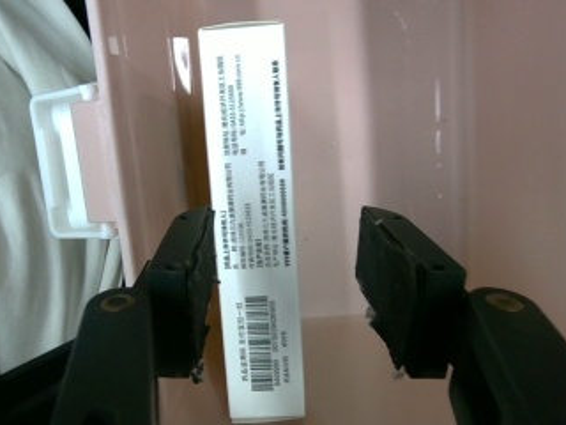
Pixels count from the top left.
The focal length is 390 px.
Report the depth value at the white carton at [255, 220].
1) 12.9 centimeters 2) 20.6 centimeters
1
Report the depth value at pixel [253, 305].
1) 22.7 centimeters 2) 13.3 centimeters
2
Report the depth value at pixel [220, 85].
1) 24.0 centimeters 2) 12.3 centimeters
2
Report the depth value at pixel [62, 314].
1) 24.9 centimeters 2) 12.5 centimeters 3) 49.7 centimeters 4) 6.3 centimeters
1
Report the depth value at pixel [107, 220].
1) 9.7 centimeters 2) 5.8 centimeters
1
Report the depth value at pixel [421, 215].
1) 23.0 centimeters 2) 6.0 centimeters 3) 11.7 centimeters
1
